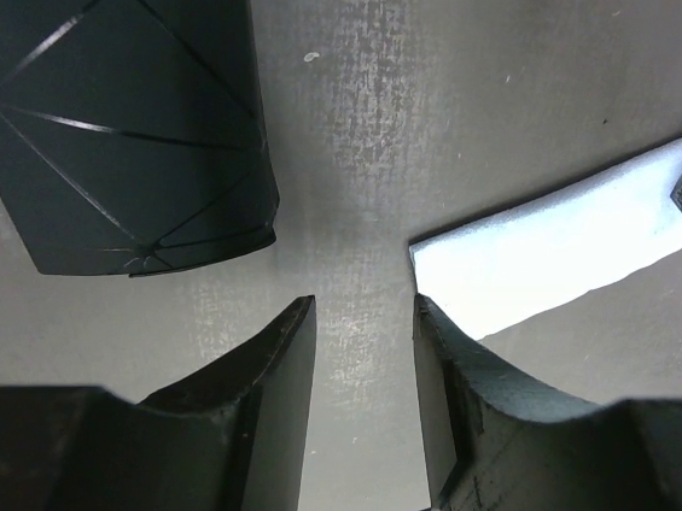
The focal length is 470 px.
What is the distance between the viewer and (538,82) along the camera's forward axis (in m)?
0.15

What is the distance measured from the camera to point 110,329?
0.16 m

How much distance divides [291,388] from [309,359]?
0.103 ft

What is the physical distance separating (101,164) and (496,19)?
0.364ft

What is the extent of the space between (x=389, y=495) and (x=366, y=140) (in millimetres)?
231

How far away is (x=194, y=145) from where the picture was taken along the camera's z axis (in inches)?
3.74

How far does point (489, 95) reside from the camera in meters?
0.15

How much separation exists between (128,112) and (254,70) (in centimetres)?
2.6

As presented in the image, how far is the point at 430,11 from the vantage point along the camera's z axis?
12.5 centimetres

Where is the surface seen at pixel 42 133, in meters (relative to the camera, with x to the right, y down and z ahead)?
(-0.054, -0.022, 0.086)

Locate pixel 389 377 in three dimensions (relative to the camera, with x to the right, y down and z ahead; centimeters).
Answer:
(2.2, 5.6, 21.6)

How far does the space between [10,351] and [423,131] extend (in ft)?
0.48

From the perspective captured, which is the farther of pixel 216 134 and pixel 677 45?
pixel 677 45

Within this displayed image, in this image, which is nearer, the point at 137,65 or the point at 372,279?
the point at 137,65

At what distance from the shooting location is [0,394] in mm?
36

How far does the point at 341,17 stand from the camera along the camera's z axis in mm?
120

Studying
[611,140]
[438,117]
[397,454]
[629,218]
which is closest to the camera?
[438,117]

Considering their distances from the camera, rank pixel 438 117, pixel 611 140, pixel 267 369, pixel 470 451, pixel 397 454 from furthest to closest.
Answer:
pixel 397 454
pixel 611 140
pixel 438 117
pixel 267 369
pixel 470 451

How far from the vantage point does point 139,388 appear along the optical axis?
0.576 feet

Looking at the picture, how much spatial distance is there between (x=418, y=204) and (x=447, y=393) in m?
0.09

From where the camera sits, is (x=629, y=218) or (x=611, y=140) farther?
(x=629, y=218)

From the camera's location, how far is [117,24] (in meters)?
0.08

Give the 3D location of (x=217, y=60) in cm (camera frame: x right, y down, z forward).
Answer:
(-2.3, -3.7, 8.9)
